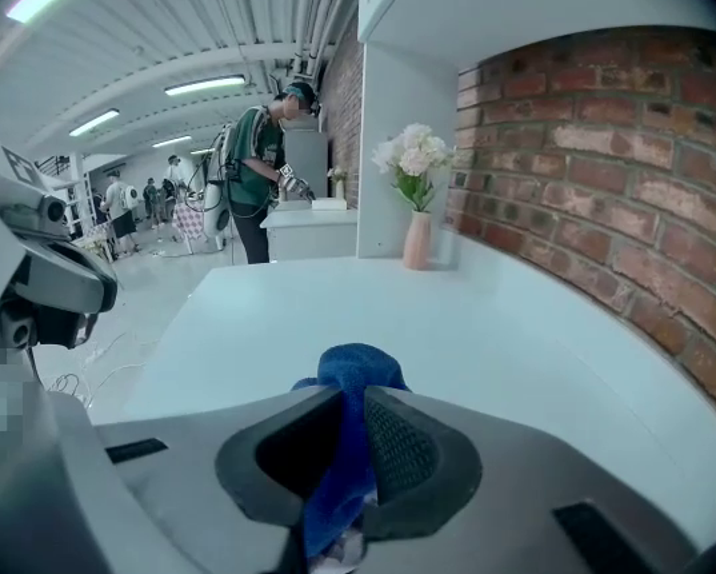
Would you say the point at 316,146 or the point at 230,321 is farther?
the point at 316,146

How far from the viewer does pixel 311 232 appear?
0.98m

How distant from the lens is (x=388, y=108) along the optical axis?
1.158 ft

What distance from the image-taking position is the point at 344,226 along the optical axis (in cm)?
101.3

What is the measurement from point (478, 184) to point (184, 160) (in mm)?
5259

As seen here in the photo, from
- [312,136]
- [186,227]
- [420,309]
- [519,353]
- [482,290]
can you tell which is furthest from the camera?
[186,227]

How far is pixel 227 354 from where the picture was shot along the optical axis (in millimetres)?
213

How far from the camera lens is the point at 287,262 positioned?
465mm

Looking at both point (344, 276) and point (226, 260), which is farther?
point (226, 260)

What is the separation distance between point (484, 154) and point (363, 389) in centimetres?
59.0

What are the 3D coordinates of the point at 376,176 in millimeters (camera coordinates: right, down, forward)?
(42, -245, 421)

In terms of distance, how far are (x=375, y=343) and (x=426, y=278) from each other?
9.10 inches

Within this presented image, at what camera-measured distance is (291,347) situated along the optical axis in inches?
9.19

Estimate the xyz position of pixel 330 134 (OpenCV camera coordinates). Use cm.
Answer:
(-33.2, -186.1, 213.1)

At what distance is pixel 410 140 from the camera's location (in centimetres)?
30.3

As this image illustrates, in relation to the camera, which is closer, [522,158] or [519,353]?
[519,353]

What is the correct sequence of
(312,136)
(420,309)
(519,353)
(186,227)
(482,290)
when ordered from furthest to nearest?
(186,227) > (312,136) > (482,290) > (420,309) > (519,353)

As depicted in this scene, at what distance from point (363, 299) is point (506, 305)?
0.27 metres

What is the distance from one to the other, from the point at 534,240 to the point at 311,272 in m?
0.47

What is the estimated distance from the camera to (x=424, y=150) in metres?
0.28

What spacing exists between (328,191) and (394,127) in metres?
2.16

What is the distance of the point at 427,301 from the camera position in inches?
13.50

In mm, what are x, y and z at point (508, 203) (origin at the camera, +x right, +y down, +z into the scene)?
(342, -190, 384)
